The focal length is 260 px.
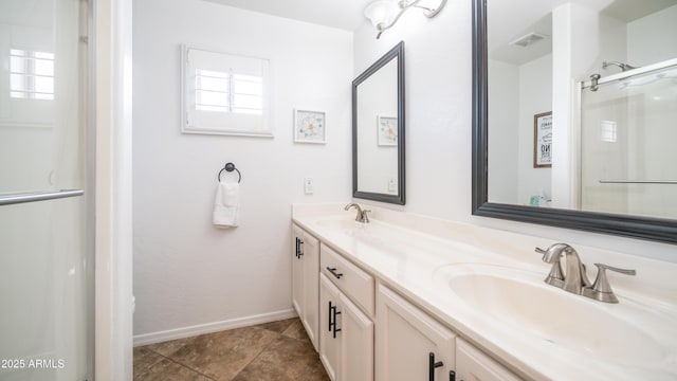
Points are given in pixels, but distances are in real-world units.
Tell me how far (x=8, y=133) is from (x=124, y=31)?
60 cm

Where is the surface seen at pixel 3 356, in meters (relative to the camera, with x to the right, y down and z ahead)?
(-0.78, 0.38, 0.62)

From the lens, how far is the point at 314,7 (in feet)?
6.23

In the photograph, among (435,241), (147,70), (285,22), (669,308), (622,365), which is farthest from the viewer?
(285,22)

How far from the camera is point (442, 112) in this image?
1.32 m

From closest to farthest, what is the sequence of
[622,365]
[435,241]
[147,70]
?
[622,365] < [435,241] < [147,70]

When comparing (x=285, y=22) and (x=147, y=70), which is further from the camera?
(x=285, y=22)

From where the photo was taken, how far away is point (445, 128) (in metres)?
1.31

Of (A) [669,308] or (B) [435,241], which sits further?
(B) [435,241]

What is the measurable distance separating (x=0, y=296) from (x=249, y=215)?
4.49ft

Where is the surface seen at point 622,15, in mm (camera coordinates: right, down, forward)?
(766, -472, 714)

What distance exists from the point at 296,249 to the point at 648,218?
168cm

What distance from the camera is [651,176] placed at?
663 mm

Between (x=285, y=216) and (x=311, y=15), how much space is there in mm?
1535

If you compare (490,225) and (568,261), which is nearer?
(568,261)

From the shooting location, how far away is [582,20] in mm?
805

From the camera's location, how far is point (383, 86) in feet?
5.81

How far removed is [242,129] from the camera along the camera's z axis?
1.92 metres

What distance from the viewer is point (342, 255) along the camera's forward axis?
1.14 metres

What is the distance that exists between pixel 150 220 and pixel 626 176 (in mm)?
2285

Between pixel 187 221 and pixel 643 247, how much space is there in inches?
85.2

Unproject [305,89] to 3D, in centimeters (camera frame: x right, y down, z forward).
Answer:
(-26, -80, 209)

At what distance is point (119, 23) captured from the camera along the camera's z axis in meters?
0.93
